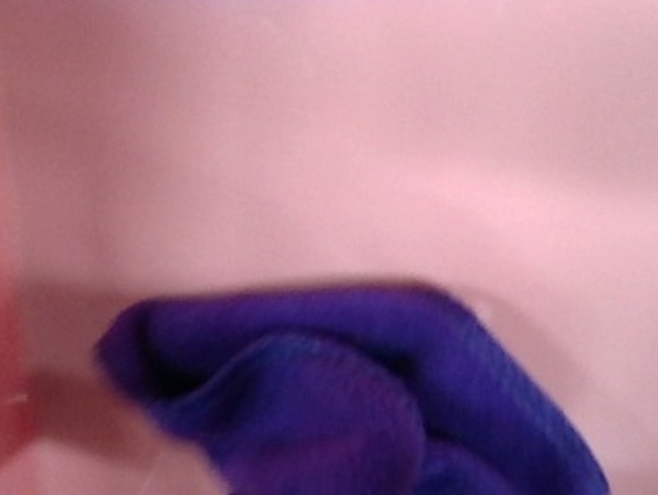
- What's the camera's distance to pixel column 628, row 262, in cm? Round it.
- Close to 17 cm.
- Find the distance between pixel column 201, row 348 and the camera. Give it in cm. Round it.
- Around 19 cm.
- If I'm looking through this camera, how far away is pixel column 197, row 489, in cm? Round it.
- 22 cm.
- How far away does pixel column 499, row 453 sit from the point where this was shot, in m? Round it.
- Around 0.18 m.
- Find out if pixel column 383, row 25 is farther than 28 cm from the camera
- No
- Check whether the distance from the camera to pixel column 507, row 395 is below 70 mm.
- No
